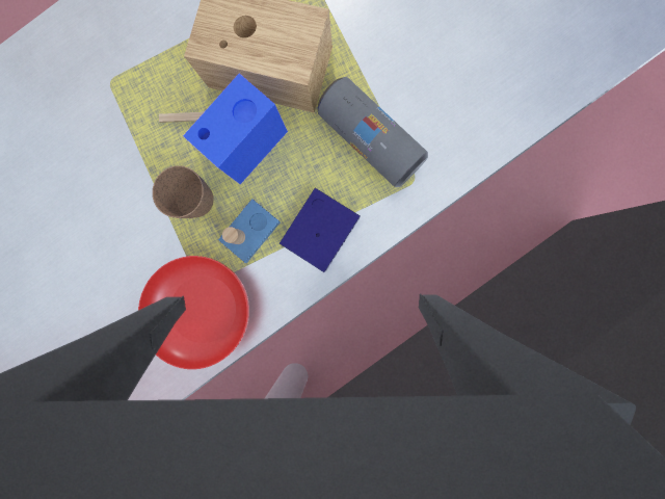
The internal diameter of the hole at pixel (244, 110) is 26 mm.
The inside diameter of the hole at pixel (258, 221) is 22 mm.
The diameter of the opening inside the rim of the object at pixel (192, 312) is 127 mm.
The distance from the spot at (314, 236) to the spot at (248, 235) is 81 mm.
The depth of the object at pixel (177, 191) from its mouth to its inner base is 39 mm.
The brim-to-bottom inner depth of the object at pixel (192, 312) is 28 mm.
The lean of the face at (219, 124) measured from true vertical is 90 degrees.
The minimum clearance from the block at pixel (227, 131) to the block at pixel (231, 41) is 8 mm.
